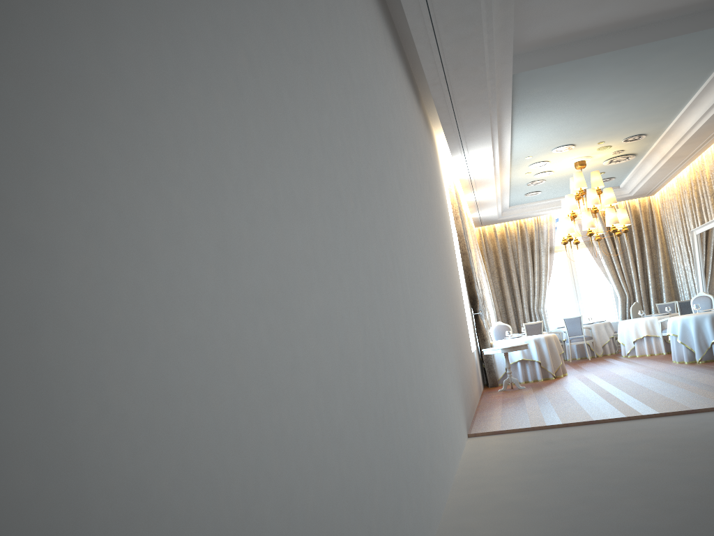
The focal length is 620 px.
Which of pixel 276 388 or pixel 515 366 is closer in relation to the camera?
pixel 276 388

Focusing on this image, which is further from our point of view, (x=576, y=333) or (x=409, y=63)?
(x=576, y=333)

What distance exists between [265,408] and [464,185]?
1157cm

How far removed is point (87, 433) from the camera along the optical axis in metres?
0.92

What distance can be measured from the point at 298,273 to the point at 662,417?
580 centimetres

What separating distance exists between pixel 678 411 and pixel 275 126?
608cm

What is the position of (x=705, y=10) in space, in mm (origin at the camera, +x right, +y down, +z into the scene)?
(4250, -3129, 7530)

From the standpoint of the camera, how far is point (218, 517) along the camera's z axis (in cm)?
126

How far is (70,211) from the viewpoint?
0.97m

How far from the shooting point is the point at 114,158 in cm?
111

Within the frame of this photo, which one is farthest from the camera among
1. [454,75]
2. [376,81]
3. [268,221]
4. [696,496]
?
[454,75]

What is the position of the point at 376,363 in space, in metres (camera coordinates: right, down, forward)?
(0.09, 0.46, 2.95)

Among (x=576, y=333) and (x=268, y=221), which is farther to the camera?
(x=576, y=333)

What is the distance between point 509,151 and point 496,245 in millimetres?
6904

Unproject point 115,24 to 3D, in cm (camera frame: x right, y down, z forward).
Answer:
(-47, -47, 119)

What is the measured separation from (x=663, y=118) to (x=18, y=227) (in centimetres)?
1192

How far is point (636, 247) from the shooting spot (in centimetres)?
1714

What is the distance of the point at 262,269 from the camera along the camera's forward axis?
67.9 inches

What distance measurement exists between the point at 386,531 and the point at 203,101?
6.30 feet

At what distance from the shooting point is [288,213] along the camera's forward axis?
2033 mm

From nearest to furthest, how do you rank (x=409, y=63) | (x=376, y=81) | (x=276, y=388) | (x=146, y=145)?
(x=146, y=145)
(x=276, y=388)
(x=376, y=81)
(x=409, y=63)

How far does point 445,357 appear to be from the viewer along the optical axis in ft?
20.0

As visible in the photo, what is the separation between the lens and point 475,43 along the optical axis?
6.41 metres
